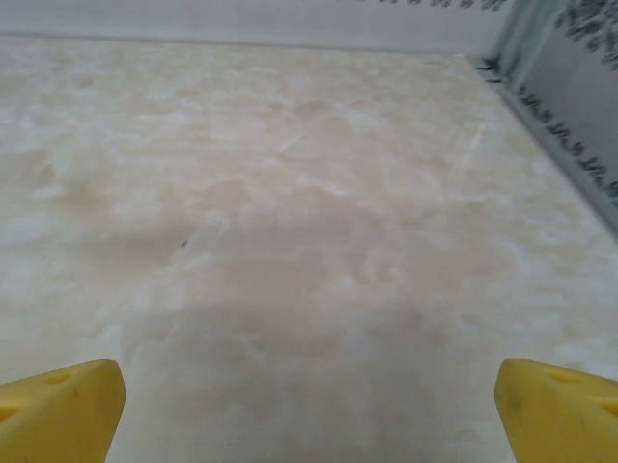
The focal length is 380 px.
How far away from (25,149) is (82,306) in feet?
0.46

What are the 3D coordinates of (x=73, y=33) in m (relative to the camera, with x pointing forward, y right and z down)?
(0.390, -0.244, -0.210)

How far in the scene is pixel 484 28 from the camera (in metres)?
0.44

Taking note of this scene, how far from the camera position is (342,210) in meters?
0.24

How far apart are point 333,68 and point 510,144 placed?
177 millimetres

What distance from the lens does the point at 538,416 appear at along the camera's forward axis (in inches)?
3.09

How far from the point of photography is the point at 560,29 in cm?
40.1

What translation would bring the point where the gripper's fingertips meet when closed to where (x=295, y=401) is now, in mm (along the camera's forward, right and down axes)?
(70, -6, 36)

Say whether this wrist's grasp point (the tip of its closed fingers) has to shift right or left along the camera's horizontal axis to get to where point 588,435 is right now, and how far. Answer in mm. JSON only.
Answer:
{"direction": "right", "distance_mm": 48}

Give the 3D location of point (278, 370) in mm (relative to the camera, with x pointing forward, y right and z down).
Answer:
(171, -14, 61)

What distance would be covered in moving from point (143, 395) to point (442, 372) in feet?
0.44

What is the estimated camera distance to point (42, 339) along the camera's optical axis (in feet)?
0.56

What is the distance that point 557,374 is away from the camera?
3.15 inches

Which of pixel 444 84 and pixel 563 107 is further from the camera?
pixel 563 107

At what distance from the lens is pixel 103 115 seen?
0.932 ft

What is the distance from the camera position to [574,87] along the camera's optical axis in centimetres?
38.5

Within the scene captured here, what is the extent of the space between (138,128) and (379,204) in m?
0.18

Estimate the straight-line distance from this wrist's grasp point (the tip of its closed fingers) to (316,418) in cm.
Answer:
7.8

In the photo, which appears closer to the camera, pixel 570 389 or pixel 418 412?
pixel 570 389

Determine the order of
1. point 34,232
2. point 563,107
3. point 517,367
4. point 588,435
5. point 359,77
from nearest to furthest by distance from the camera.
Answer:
point 588,435
point 517,367
point 34,232
point 359,77
point 563,107

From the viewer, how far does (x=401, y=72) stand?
37.8 centimetres

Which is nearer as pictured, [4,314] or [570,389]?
[570,389]

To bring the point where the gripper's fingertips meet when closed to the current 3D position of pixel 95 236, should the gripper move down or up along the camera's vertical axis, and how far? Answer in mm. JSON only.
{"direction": "up", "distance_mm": 35}

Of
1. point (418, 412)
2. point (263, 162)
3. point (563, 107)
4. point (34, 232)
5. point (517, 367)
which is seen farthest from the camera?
point (563, 107)

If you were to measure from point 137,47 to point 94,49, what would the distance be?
0.04m

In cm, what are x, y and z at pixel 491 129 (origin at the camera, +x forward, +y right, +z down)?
(32.4, 15.6, -9.1)
